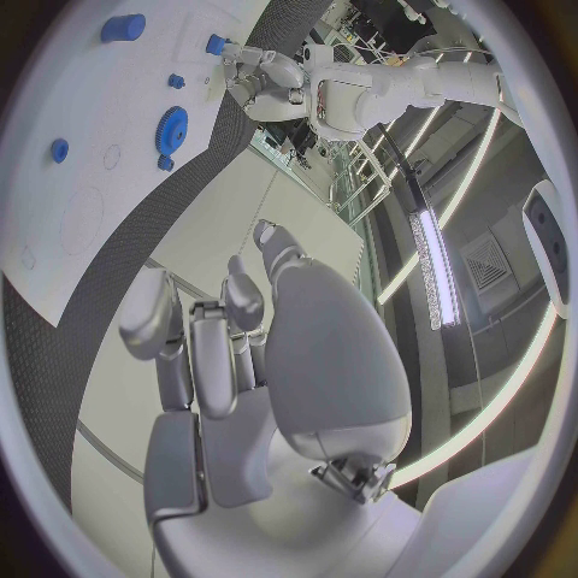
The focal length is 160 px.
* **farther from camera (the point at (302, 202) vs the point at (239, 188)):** The point at (302, 202)
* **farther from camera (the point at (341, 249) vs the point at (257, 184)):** The point at (341, 249)
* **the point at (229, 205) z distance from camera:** 77.4 centimeters
